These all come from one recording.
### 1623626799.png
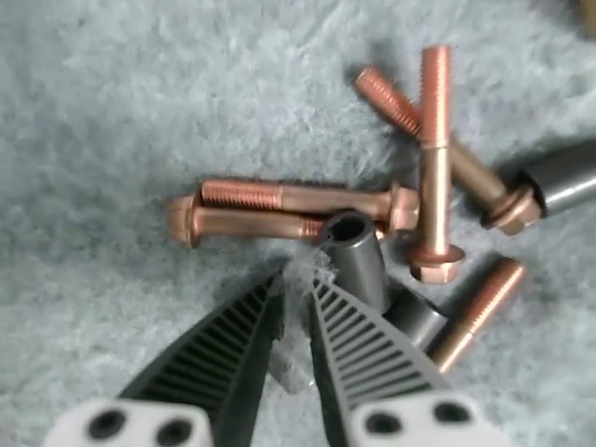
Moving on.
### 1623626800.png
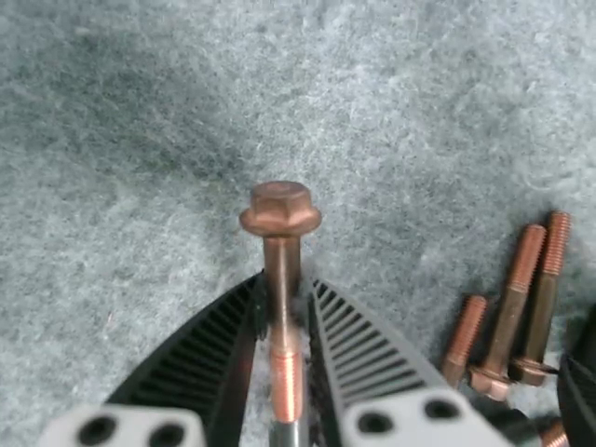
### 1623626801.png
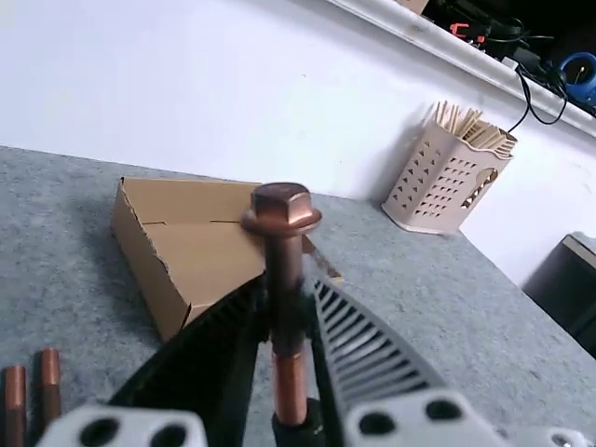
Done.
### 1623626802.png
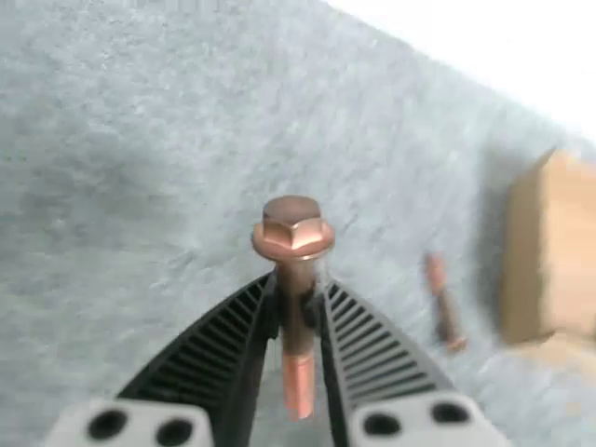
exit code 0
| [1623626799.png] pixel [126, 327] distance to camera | 6.2 inches |
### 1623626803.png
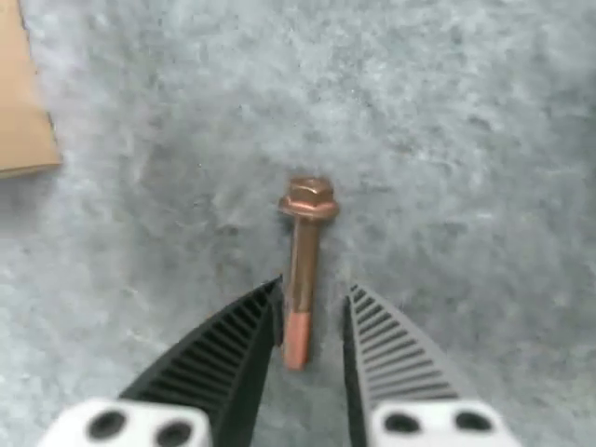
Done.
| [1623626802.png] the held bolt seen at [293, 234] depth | 4.3 inches |
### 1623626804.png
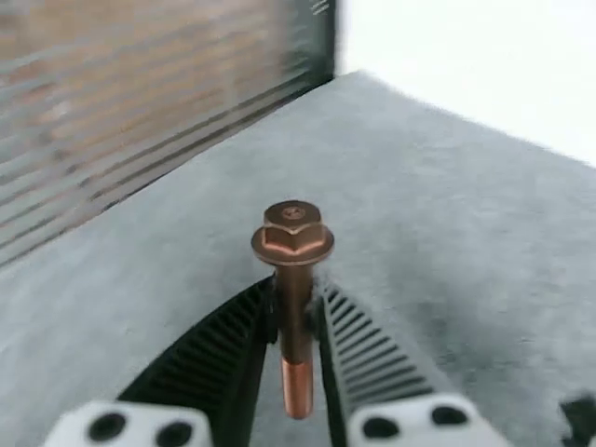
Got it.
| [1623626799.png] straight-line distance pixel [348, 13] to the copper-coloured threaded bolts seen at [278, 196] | 2.6 inches |
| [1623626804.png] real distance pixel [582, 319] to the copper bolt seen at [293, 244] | 12.7 inches |
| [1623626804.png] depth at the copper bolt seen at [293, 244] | 4.4 inches |
